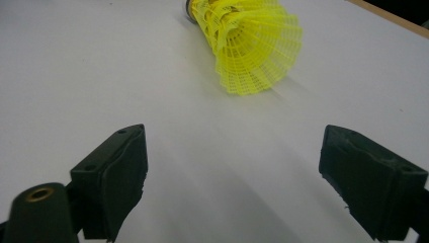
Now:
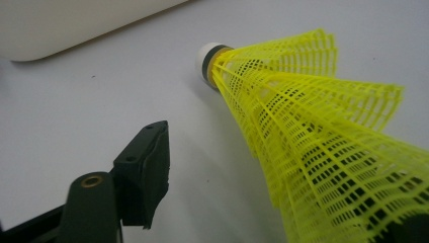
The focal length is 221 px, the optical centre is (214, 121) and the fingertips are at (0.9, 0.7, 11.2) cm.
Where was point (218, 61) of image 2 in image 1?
[194, 1]
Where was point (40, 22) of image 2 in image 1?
out of view
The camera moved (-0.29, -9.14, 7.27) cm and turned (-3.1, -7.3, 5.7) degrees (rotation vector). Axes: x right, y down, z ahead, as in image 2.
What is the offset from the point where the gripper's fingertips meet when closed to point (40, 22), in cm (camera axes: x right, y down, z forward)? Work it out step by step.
Match in image 1: out of view, so can't triangulate
Depth ≈ 15.6 cm
Right of the camera = (x − centre x) × depth / focal length = (40 − 214) × 15.6 / 221 = -12.3 cm
Down from the camera = (y − centre y) × depth / focal length = (22 − 121) × 15.6 / 221 = -7.0 cm
Offset = (right, down, depth) − fingertips = (-12.3, -7.0, 15.6) − (0.9, 0.7, 11.2) = (-13.2, -7.7, 4.4) cm
Between the fingers? no
